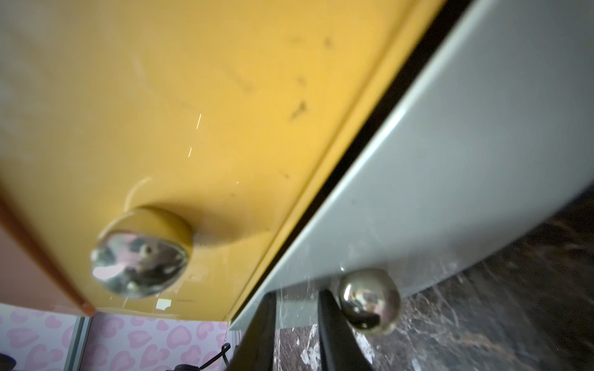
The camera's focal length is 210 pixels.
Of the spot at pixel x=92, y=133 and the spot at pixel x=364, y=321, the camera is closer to the spot at pixel x=92, y=133.
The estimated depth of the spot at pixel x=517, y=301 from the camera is 84 millimetres.
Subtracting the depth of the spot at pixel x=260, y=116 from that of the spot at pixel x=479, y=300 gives 55 millimetres.
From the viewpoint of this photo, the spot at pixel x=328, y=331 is 71 millimetres away.
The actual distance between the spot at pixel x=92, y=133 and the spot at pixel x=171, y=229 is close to 27 millimetres.
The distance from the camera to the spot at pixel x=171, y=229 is 58 millimetres.
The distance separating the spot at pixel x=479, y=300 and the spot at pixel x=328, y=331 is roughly 78 millimetres.
